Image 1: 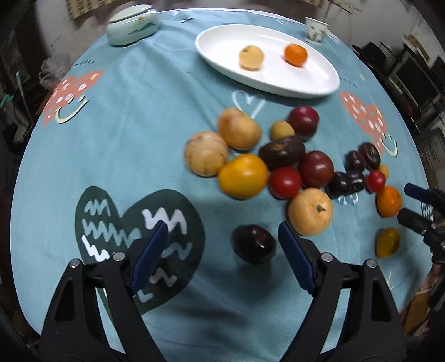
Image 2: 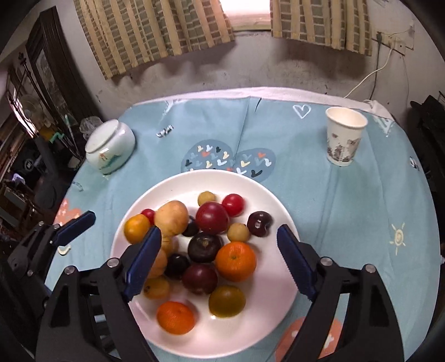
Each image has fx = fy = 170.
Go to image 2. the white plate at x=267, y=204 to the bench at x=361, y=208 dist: 152 mm.
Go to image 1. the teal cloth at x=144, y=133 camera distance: 170 mm.
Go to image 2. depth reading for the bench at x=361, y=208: 187 mm.
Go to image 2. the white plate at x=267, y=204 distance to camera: 208 mm.
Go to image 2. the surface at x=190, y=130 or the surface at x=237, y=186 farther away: The surface at x=190, y=130.
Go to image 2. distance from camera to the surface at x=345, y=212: 194 mm.
